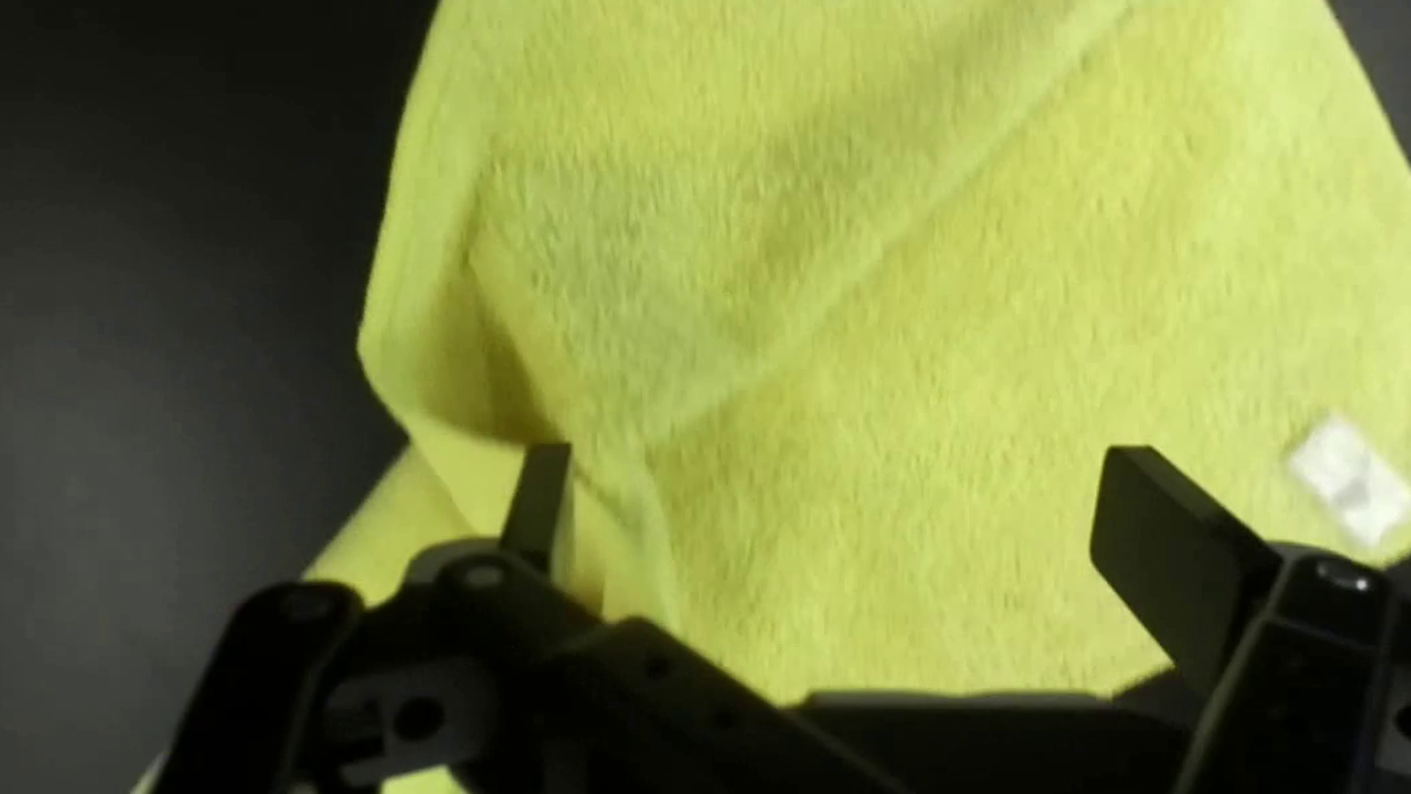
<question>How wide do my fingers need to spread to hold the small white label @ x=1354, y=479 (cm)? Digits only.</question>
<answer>1.9</answer>
